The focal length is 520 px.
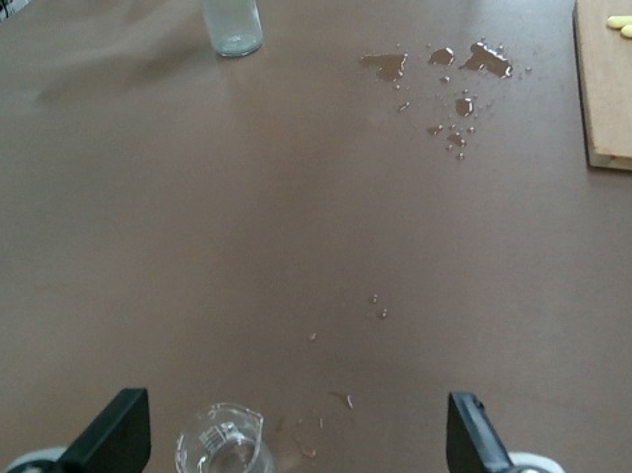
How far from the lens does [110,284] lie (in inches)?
18.07

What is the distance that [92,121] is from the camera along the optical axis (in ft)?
2.067

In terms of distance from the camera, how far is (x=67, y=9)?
85.0cm

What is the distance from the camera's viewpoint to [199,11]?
800mm

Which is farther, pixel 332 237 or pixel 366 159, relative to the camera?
pixel 366 159

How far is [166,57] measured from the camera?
0.715m

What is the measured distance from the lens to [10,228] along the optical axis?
20.59 inches

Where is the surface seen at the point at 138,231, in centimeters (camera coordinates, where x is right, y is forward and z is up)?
(-16.9, 49.9, 0.5)

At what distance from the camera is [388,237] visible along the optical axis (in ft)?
1.488

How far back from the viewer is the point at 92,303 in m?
0.448

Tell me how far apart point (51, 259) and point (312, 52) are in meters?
0.407

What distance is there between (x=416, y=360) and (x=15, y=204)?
1.446 feet

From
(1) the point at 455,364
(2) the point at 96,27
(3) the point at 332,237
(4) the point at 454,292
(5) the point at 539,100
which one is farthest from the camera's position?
(2) the point at 96,27

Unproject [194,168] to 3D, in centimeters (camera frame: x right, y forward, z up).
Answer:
(-12.9, 55.0, 7.2)

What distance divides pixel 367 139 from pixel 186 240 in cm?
21.5

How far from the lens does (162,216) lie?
50.7cm

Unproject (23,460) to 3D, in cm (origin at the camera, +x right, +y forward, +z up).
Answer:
(-20.0, 36.4, -15.3)

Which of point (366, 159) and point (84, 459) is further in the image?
point (366, 159)

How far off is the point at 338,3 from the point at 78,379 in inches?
24.68

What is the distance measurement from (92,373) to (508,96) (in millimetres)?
496

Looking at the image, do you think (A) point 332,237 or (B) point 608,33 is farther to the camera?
(B) point 608,33

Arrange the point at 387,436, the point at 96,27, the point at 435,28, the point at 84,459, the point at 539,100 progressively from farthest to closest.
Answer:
the point at 96,27 > the point at 435,28 > the point at 539,100 > the point at 387,436 > the point at 84,459

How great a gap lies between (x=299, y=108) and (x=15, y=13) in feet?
1.967
